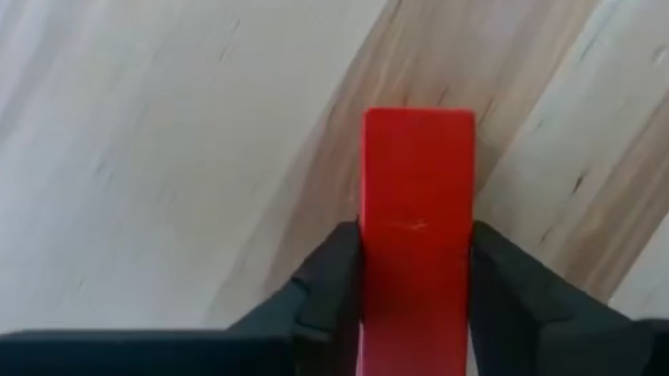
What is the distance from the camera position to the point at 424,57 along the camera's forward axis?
3.89 inches

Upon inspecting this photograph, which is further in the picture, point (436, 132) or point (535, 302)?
point (436, 132)

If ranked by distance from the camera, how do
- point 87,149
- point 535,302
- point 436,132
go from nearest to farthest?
1. point 535,302
2. point 436,132
3. point 87,149

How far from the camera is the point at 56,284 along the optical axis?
0.116m

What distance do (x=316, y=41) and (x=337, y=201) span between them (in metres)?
0.038

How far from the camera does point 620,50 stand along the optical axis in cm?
9.4

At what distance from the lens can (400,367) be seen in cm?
9.5

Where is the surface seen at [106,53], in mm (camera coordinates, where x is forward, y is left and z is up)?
(106, 53, 32)

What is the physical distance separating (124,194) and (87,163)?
0.011m

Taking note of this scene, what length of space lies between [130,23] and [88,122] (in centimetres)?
2.6

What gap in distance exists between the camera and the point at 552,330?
0.063 meters

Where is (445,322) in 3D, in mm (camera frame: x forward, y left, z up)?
(93, -24, -29)

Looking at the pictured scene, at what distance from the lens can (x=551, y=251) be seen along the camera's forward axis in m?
0.102

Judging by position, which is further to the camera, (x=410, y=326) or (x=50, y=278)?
(x=50, y=278)

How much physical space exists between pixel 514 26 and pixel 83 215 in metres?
0.112

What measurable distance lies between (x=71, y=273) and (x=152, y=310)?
2.2 centimetres

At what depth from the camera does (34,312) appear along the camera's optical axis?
11.8cm

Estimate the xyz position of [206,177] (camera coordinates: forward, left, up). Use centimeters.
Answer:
(10.8, 3.0, 0.3)

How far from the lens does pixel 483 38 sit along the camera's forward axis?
9.7 cm

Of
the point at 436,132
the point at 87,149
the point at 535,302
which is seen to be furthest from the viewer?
the point at 87,149

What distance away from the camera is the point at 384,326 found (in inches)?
3.71

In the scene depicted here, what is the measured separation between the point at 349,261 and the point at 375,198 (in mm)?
15

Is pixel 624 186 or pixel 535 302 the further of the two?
pixel 624 186
